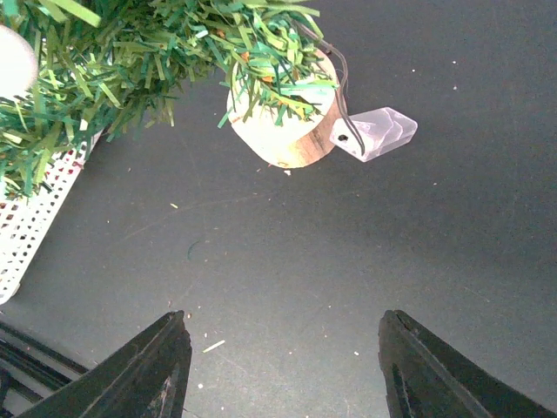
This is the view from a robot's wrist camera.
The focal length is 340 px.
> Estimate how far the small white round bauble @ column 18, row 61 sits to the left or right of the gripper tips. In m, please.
Best guess: 0.061 m to the left.
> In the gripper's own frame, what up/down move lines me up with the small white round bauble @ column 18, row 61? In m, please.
Move 0.069 m up.
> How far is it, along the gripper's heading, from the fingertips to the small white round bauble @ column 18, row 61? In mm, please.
About 10 mm.
